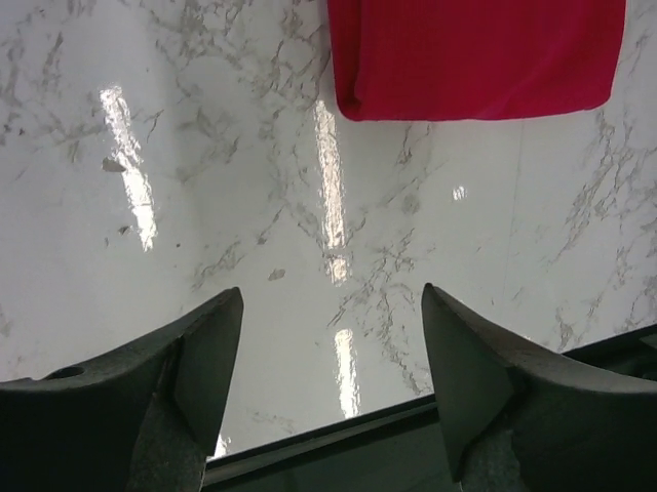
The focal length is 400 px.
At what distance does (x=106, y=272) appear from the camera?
21.3cm

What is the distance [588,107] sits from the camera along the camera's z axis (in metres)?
0.24

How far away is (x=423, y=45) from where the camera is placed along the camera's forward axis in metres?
0.18

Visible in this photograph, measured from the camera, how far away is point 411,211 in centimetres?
25.3

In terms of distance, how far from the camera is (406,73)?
0.18 m

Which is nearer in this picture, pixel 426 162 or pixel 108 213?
pixel 108 213

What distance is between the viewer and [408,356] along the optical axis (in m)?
0.30

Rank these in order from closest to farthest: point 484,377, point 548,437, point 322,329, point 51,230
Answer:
point 548,437 < point 484,377 < point 51,230 < point 322,329

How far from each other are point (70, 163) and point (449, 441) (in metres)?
0.20

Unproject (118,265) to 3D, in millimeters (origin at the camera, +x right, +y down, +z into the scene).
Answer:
(-115, 10, 213)

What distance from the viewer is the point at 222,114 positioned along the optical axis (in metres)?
0.20

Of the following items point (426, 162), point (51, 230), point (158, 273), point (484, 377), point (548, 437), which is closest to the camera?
point (548, 437)

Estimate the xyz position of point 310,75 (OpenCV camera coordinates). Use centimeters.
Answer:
(-1.2, -8.8, 20.4)

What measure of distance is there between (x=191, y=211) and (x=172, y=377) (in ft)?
0.46

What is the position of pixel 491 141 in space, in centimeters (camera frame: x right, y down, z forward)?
(9.8, -6.6, 25.0)

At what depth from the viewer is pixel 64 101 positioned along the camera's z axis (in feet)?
0.58

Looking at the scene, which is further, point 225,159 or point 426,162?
point 426,162

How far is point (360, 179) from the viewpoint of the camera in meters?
0.23

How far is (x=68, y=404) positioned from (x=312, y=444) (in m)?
0.29

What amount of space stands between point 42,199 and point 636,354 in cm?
50.5

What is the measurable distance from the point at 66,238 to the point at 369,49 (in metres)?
0.17

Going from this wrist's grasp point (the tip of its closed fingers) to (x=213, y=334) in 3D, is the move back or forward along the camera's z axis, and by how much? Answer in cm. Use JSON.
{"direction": "back", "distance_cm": 3.5}

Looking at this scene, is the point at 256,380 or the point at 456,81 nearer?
the point at 456,81

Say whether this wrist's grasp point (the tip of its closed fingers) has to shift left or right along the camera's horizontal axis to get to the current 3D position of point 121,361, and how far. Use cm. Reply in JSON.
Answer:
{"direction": "left", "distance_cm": 4.1}

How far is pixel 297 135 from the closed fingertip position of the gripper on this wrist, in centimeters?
10.3

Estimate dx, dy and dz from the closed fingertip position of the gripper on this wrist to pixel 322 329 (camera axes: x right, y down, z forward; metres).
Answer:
(-0.006, 0.036, 0.121)

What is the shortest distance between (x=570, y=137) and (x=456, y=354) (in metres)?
0.23
